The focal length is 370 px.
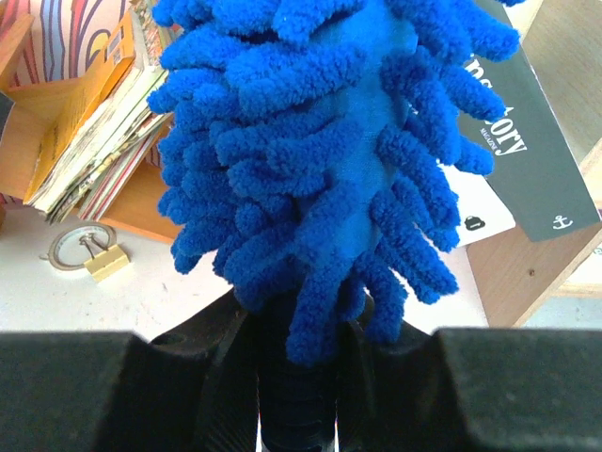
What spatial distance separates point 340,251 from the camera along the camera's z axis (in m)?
0.088

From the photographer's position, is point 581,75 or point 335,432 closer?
point 335,432

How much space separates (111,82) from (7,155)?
0.622 feet

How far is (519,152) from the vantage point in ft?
0.645

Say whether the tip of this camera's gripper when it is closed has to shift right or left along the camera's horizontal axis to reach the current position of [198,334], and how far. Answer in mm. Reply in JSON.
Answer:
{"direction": "left", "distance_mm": 20}

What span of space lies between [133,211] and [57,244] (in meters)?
0.146

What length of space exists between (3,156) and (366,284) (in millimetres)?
500

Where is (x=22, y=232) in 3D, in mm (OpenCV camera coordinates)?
(-439, 10, 575)

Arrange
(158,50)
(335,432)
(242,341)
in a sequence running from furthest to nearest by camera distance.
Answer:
(158,50) → (335,432) → (242,341)

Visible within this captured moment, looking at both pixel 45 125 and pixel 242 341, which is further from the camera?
pixel 45 125

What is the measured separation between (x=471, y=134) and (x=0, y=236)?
675mm

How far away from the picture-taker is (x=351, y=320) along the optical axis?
0.089 metres

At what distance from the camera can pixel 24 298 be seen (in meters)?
0.496

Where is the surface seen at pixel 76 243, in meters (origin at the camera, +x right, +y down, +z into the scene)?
(-0.342, 0.027, 0.558)

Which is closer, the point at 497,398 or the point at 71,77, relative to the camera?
the point at 497,398

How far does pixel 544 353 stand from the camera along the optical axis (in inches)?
1.28

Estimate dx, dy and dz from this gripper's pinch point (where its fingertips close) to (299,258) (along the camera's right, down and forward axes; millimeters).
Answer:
(1, -10, -60)

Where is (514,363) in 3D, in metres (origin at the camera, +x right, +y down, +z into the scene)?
(0.019, 0.012, 0.032)

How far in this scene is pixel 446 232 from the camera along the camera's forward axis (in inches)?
3.48

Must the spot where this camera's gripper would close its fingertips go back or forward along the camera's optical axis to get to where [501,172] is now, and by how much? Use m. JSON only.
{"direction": "forward", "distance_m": 0.058}

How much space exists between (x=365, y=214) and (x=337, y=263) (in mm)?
14

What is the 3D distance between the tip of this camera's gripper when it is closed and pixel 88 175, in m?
0.325

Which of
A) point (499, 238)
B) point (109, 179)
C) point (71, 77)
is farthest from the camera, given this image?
point (71, 77)

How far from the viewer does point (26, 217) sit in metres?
0.596

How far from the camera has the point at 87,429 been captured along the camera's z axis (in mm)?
30

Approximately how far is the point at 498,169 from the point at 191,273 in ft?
1.409

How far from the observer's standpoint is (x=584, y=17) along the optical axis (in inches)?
10.38
